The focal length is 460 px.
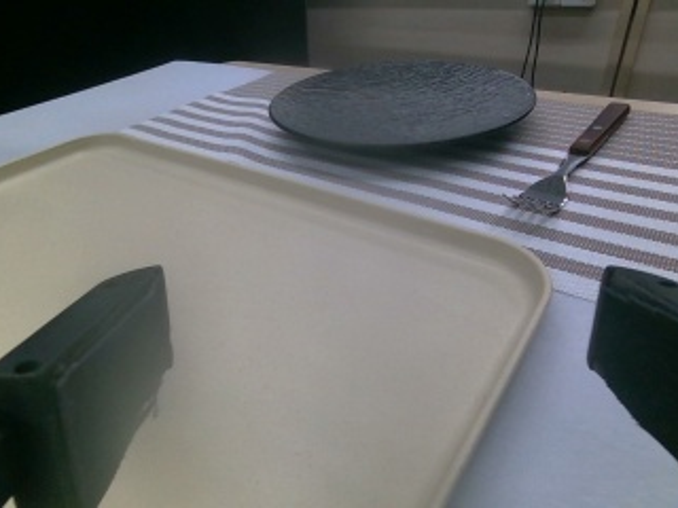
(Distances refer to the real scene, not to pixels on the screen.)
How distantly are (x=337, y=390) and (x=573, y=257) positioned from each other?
0.132 m

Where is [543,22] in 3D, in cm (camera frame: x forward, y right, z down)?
(131.4, 58.6, -66.5)

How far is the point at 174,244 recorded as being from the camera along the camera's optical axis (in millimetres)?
250

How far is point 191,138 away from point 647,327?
0.377 meters

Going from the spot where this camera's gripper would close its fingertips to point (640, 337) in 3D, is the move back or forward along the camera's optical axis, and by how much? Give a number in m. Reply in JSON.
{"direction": "back", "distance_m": 0.035}

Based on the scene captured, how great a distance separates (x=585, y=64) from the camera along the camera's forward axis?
4.348ft

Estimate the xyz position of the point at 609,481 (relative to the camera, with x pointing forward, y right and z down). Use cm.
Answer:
(13.1, 7.7, 6.5)

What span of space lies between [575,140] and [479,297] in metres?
0.175

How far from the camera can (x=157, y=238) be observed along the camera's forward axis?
257 millimetres

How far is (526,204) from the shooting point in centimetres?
25.9

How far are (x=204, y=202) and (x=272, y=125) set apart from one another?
0.459ft

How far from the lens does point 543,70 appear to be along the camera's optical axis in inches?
54.13

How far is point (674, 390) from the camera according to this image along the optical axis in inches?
2.83

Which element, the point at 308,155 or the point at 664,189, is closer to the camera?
the point at 664,189

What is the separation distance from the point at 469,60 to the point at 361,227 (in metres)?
1.405

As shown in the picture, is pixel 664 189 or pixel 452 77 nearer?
pixel 664 189

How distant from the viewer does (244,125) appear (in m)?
0.405

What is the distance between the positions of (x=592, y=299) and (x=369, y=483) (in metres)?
0.123

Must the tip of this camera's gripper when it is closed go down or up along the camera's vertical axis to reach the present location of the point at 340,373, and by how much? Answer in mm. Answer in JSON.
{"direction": "down", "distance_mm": 37}

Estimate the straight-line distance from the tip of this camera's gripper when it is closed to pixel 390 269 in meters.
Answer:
0.103

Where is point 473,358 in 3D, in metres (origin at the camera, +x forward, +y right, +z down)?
(0.167, 0.049, 0.038)

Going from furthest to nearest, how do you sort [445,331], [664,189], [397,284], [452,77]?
[452,77] > [664,189] > [397,284] > [445,331]

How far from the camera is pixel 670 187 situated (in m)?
0.263

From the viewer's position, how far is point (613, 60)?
1295mm

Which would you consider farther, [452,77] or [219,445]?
[452,77]

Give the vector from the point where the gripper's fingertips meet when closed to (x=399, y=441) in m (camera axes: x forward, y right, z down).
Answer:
(0.030, 0.011, 0.052)

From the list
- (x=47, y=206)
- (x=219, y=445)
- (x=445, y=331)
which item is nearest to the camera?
(x=219, y=445)
